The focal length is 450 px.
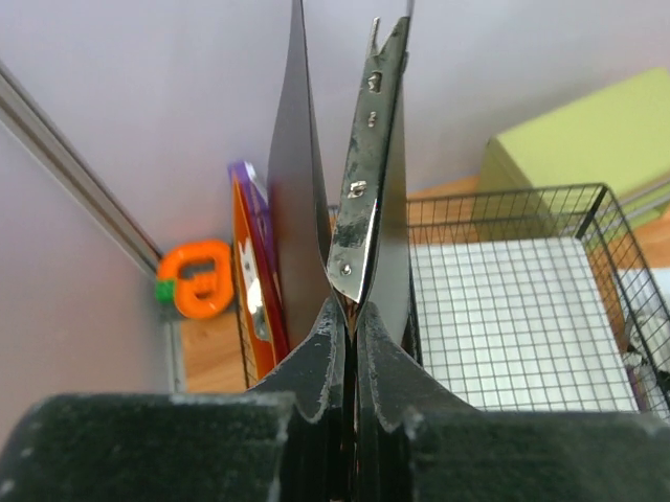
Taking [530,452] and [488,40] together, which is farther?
[488,40]

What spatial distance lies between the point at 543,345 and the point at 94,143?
58.4cm

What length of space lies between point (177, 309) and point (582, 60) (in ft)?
2.40

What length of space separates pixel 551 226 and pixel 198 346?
52.9 centimetres

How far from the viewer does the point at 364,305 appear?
11.6 centimetres

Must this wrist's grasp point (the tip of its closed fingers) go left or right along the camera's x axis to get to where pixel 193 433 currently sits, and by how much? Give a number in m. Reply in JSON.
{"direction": "left", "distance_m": 0.016}

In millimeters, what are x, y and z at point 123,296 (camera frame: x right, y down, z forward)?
(-303, 65, 660)

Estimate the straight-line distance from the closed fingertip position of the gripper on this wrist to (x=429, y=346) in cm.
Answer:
35.1

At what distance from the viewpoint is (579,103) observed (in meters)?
0.59

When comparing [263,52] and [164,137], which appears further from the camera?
[164,137]

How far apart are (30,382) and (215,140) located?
353 mm

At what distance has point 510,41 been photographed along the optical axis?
0.60m

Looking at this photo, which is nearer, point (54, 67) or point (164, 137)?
point (54, 67)

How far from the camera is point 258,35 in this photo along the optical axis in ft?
1.70

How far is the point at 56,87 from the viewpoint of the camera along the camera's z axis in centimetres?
51.1

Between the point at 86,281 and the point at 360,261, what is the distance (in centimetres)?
55.9

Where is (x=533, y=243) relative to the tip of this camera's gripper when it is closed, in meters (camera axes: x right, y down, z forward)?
(0.238, -0.028, 0.394)

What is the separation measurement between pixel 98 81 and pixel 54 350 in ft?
0.98

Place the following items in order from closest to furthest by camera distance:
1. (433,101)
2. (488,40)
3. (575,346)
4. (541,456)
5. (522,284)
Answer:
(541,456), (575,346), (522,284), (488,40), (433,101)

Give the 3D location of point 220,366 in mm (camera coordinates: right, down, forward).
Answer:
(-169, 171, 675)

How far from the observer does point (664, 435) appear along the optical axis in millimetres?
32

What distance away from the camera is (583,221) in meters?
0.52

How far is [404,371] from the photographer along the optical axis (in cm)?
8.7

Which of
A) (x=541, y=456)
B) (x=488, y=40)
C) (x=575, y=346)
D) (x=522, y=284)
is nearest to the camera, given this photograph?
(x=541, y=456)

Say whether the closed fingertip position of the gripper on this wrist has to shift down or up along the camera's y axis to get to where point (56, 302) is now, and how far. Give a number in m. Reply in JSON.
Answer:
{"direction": "down", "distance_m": 0.038}

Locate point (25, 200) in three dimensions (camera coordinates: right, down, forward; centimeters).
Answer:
(-33.5, -5.5, 50.4)

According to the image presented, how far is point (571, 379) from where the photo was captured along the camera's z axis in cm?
44.0
